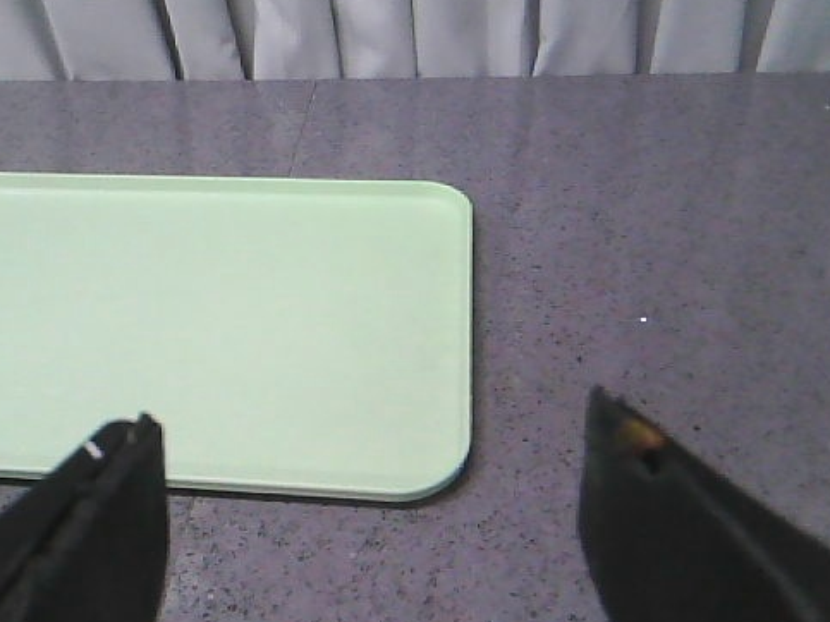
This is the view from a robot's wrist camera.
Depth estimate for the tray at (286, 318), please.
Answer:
roughly 486 millimetres
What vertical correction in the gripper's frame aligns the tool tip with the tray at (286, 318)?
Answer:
down 141 millimetres
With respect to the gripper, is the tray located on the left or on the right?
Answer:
left
